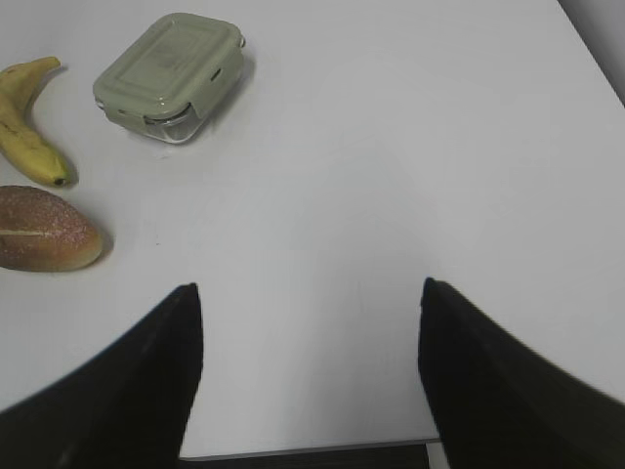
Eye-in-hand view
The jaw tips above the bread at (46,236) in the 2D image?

no

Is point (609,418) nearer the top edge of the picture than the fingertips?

no

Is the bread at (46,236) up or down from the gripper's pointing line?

down

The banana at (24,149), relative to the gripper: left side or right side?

left

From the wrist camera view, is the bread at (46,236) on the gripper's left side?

yes

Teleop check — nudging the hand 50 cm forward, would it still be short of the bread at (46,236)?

no

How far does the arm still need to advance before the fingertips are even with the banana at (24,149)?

0.331 m

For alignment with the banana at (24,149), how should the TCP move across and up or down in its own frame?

0.252 m to the left and 0.052 m down

